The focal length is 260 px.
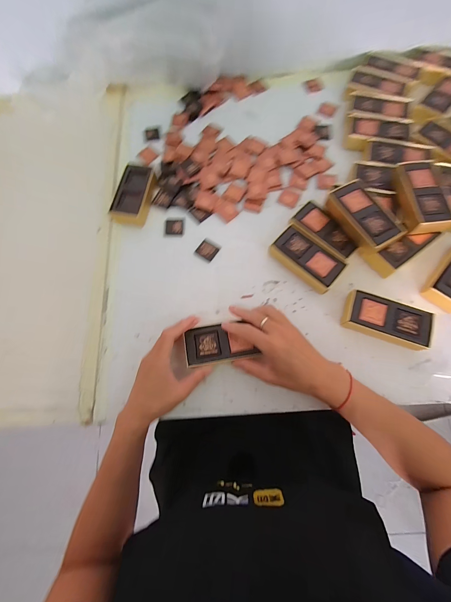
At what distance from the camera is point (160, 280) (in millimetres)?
448

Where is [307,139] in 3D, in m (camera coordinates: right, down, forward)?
(0.162, -0.320, 0.517)

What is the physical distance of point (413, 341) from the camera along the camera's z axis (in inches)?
14.41

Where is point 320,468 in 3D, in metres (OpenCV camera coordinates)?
(0.180, 0.316, 0.494)

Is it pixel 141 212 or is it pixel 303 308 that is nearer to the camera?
pixel 303 308

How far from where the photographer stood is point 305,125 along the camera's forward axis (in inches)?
21.22

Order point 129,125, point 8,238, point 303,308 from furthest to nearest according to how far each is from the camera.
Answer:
point 8,238 > point 129,125 > point 303,308

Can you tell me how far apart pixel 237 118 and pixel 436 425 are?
1322mm

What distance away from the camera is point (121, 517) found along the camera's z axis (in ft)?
1.145

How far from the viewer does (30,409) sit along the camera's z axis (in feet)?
2.490

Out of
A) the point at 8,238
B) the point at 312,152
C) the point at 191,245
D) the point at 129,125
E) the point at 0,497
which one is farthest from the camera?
the point at 0,497

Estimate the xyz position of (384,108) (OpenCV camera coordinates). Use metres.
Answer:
(0.309, -0.374, 0.507)

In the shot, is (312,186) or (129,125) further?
(129,125)

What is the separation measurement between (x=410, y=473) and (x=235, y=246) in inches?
15.52

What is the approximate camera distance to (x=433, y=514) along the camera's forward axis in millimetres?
297

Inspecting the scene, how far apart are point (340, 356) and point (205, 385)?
208 millimetres

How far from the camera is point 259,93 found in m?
0.583

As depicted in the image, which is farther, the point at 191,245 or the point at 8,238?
the point at 8,238

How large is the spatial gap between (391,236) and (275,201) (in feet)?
0.663

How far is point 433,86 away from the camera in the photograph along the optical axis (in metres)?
0.520

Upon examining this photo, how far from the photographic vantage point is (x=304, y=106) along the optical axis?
0.553 meters

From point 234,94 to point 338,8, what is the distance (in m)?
1.021

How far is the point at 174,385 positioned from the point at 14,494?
1413mm
